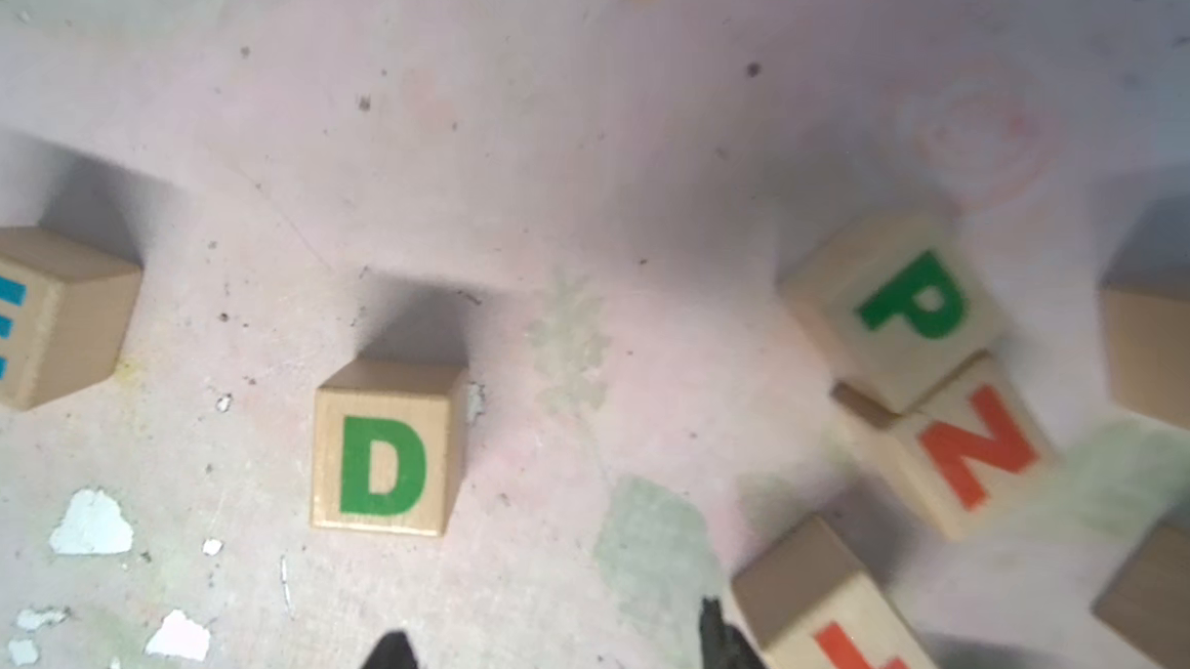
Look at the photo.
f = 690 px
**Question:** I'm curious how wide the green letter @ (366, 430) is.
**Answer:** 1.8 centimetres

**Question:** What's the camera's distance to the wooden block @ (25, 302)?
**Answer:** 14.8 centimetres

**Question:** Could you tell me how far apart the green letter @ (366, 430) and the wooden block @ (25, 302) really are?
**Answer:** 7.8 centimetres

